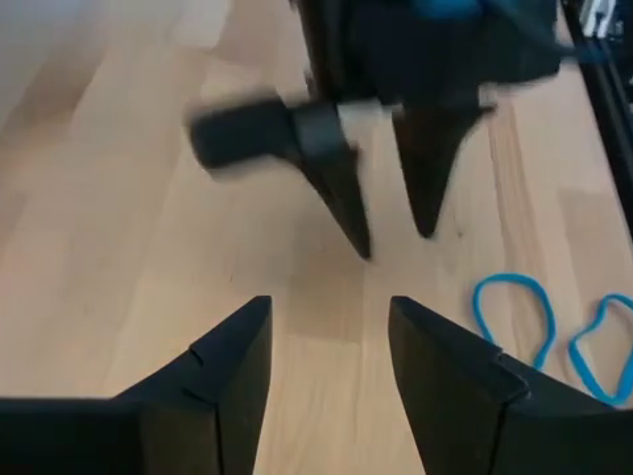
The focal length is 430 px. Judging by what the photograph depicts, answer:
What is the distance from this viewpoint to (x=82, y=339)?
240 mm

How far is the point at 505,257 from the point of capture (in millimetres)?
296

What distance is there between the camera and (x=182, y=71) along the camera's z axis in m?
0.357

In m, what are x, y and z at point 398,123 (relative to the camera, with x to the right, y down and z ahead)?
(0.047, -0.065, 0.249)

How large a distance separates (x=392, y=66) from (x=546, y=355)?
199mm

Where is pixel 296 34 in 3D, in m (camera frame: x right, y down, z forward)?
(-0.019, -0.186, 0.393)

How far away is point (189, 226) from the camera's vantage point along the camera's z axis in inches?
11.19

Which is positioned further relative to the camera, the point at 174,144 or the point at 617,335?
the point at 174,144

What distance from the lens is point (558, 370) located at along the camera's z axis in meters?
0.260

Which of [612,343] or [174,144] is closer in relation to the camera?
[612,343]

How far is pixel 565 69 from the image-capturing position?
401 millimetres

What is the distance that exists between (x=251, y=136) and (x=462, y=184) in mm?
201

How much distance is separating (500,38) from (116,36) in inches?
13.77

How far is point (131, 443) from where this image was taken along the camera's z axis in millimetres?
35

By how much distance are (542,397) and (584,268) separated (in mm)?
279

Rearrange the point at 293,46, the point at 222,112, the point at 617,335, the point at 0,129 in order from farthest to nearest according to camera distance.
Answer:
1. the point at 293,46
2. the point at 0,129
3. the point at 617,335
4. the point at 222,112

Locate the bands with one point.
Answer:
[551, 323]

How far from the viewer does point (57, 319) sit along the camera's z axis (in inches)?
9.61
